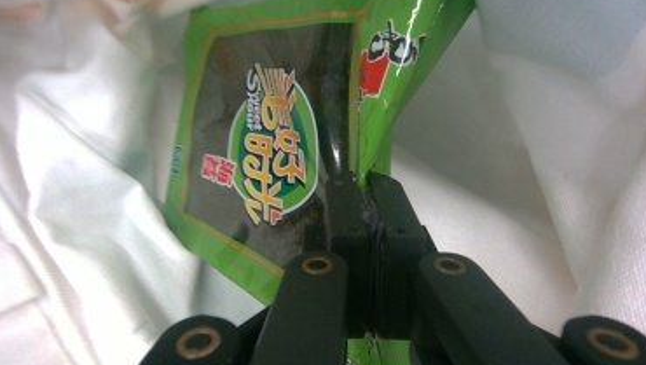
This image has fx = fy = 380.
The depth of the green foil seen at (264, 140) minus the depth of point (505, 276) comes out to -2 centimeters.
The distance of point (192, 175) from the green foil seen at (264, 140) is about 7 centimeters.
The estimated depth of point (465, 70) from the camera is 17 centimeters.
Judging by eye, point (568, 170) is 14 centimeters from the camera.
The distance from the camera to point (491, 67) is 17 centimeters.
